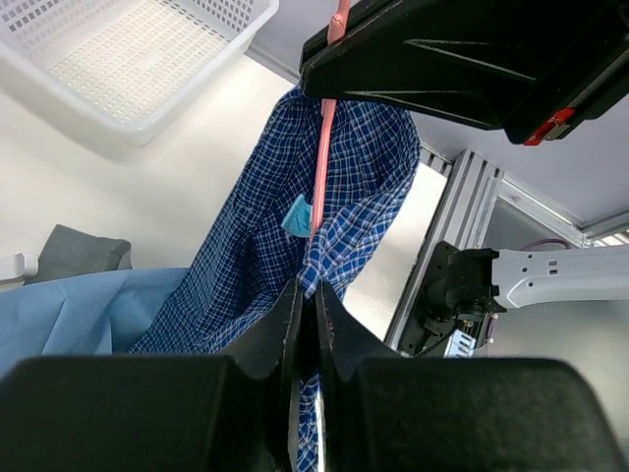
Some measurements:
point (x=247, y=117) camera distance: 0.626 meters
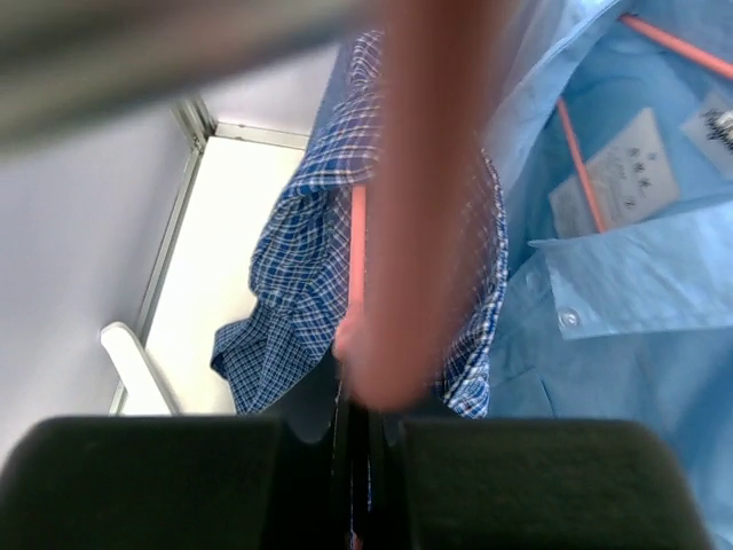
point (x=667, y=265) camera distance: 0.168 meters
